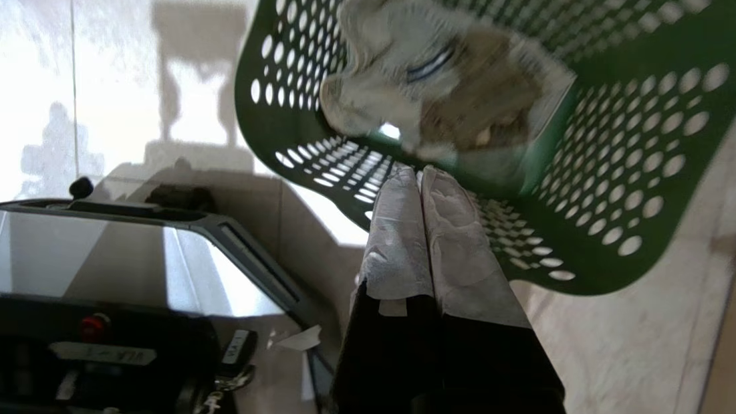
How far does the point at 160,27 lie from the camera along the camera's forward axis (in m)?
0.65

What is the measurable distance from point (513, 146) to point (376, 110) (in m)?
0.20

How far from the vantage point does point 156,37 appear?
651mm

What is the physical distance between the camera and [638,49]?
16.48 inches

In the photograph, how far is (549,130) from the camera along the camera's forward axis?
0.58 metres

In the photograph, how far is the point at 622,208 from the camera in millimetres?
424

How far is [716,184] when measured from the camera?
621 millimetres

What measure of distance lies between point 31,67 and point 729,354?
115.1cm

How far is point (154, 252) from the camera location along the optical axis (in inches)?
17.91

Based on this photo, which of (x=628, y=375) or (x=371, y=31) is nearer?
(x=371, y=31)

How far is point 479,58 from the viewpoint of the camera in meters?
0.52

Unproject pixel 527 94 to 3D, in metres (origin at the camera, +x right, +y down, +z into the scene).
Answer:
(0.203, -0.144, 0.545)

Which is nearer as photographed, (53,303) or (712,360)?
(53,303)

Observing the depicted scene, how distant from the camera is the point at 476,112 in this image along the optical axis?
56.3cm

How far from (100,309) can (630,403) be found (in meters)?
0.79

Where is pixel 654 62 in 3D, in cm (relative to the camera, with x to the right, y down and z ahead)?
(27.6, -14.0, 40.7)

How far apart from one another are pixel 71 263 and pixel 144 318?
0.09m

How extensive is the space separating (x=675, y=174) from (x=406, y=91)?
11.86 inches

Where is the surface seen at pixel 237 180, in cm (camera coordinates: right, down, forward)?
(-20.3, -4.3, 68.3)

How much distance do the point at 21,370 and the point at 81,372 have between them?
75 mm

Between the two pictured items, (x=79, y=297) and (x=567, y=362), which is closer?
(x=79, y=297)
